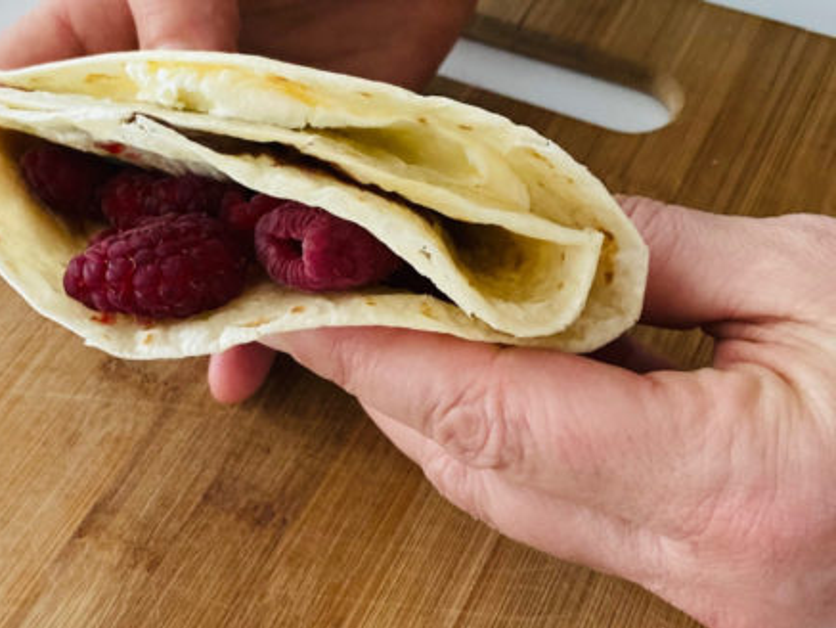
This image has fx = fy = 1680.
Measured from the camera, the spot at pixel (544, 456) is 0.26 meters away.
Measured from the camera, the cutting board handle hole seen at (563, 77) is 0.40 meters away.
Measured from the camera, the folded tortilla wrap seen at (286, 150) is 0.27 meters away.
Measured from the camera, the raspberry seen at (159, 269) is 0.27 meters away.
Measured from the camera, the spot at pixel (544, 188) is 0.27 meters away.
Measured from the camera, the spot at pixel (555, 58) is 0.40 meters away.
